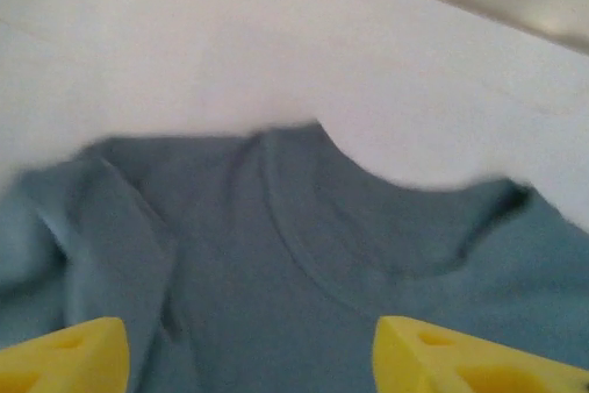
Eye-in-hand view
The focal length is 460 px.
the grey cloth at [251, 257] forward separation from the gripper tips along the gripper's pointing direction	16.1 cm
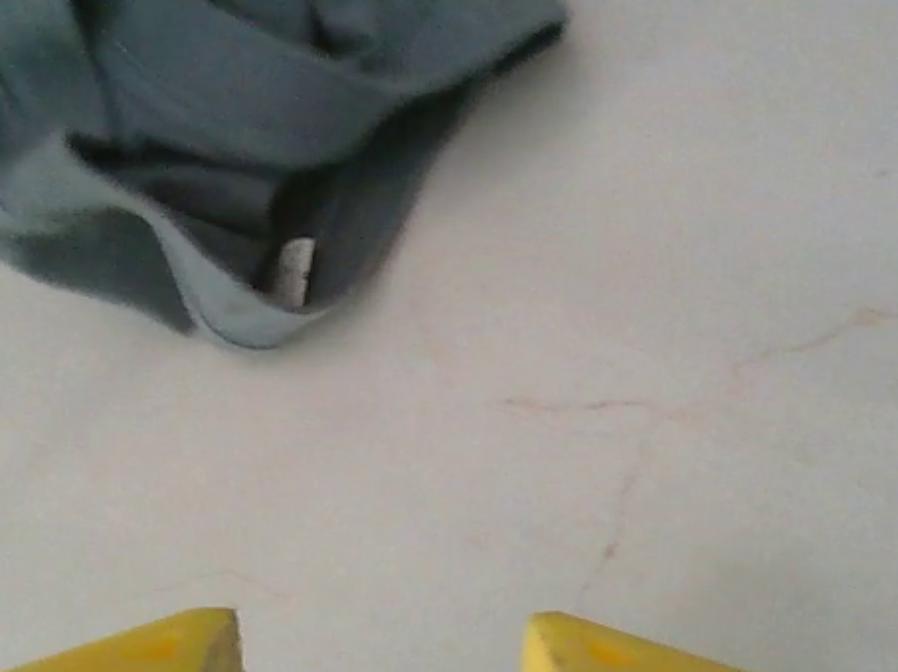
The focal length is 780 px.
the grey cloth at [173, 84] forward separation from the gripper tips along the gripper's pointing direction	14.4 cm
